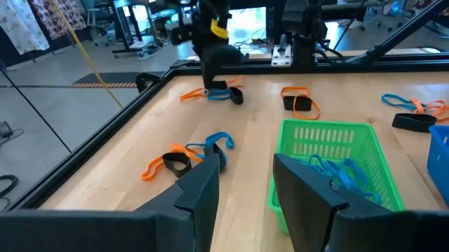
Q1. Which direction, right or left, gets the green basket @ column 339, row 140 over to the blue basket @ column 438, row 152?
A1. right

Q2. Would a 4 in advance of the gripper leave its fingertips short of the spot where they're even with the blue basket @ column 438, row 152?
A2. yes

